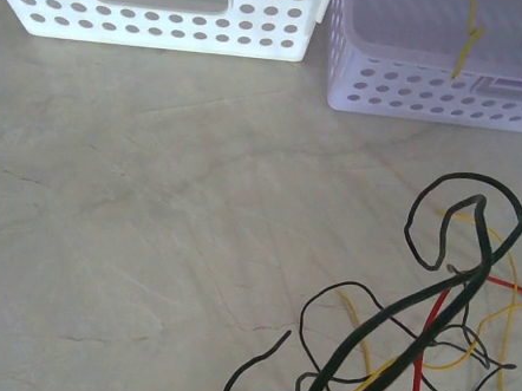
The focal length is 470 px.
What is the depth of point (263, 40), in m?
0.311
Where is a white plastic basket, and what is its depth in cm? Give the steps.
Location: (262, 13)
Edges: (14, 11), (325, 11)
Size in pixels = 325 - 14 = 311 px
Physical size: about 19.4 cm
Distance from the camera = focal length * physical size / size in pixels = 470 * 19.4 / 311 = 29.3 cm
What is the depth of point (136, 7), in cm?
27.7
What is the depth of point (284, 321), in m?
0.291
